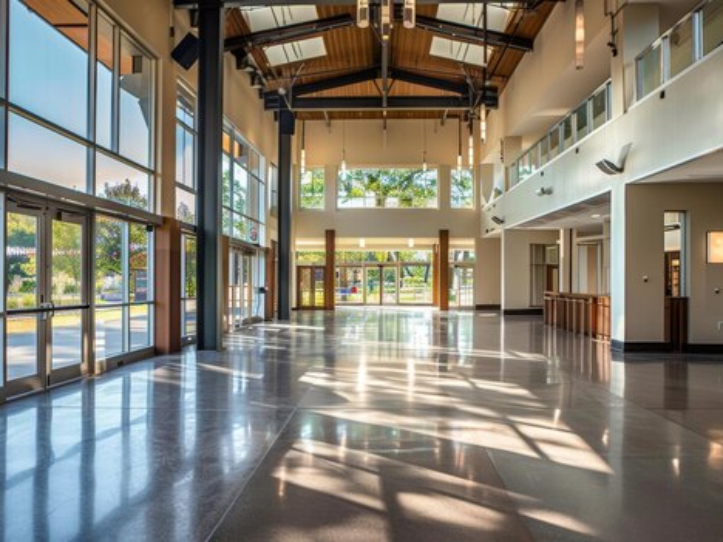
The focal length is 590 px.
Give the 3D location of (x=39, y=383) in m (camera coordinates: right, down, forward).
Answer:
(-3.90, 1.37, 7.04)

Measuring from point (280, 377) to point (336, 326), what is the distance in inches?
343

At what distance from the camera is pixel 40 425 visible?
5290mm

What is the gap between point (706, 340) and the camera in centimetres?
1095

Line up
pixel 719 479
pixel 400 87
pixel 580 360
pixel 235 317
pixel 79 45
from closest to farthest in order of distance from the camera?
pixel 719 479
pixel 79 45
pixel 580 360
pixel 235 317
pixel 400 87

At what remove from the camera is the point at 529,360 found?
9.87 meters

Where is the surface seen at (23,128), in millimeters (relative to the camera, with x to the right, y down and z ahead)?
(-3999, -1683, 6885)

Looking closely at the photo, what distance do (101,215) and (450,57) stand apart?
42.7 ft

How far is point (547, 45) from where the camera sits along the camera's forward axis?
1483 centimetres

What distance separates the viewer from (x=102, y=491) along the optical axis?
360 cm

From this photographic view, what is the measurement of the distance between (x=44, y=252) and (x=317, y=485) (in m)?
5.33

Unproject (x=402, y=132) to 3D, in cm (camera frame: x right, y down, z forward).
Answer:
(176, -600, 2529)

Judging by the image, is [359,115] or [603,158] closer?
[603,158]

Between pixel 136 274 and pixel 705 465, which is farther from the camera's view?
pixel 136 274

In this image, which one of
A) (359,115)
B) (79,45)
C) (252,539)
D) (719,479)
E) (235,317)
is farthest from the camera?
(359,115)

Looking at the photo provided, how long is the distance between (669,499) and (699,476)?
0.62 meters

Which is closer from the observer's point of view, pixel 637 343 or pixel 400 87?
pixel 637 343

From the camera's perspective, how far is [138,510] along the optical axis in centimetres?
332

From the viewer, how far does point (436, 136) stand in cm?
2528

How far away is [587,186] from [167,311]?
894cm

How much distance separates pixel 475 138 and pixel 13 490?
23.0m

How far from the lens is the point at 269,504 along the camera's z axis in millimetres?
3448

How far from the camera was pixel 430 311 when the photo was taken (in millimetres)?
24775
